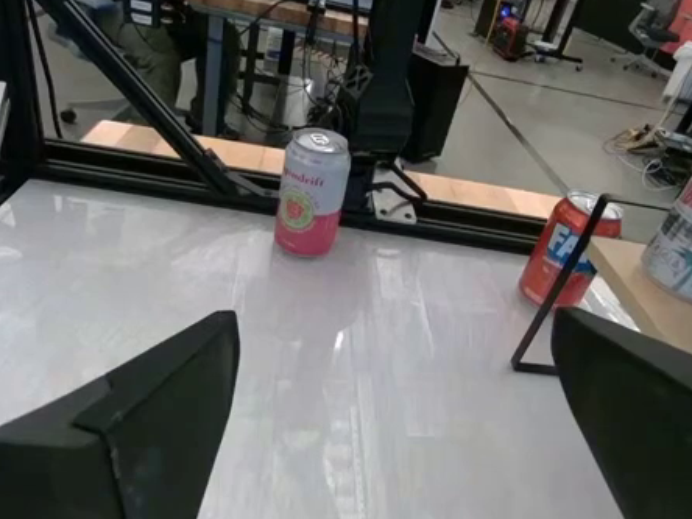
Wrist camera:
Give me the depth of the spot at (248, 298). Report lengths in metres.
0.472 metres.
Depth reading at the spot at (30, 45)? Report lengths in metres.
0.492 metres.
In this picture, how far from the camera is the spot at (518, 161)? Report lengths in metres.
3.099 metres.
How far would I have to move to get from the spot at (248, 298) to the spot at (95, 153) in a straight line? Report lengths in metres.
0.285 metres.
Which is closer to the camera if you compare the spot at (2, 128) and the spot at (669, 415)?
The spot at (669, 415).
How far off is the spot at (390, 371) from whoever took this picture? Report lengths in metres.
0.432 metres.
